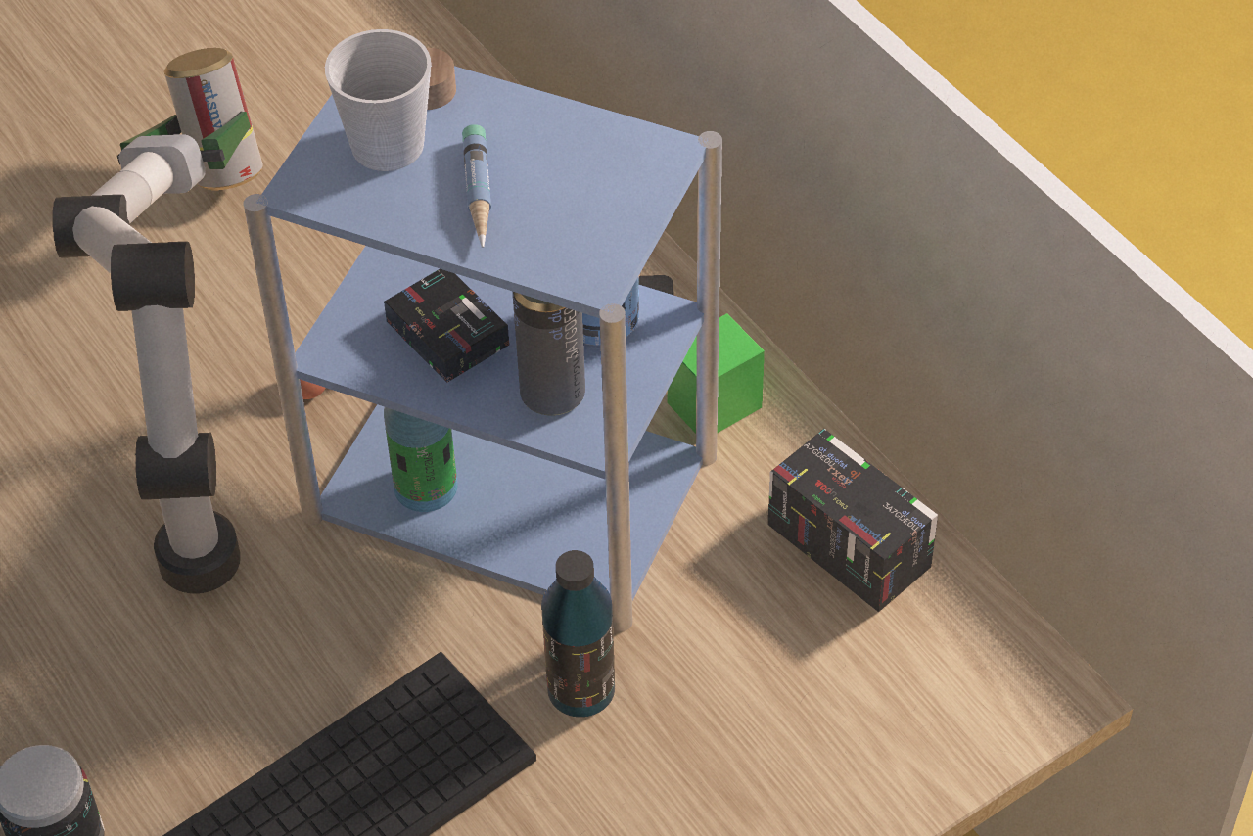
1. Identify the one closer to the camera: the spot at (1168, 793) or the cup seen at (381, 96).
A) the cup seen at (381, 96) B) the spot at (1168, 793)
A) the cup seen at (381, 96)
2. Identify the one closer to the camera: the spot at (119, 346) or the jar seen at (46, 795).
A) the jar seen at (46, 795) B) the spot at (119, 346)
A) the jar seen at (46, 795)
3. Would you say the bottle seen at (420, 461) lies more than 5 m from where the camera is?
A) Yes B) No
B) No
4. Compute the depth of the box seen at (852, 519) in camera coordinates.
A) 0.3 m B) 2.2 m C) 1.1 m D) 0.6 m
B) 2.2 m
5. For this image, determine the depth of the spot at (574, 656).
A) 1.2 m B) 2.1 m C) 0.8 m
B) 2.1 m
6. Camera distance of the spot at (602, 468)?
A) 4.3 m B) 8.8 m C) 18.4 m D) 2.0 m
D) 2.0 m
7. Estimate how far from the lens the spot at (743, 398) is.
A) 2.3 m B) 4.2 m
A) 2.3 m
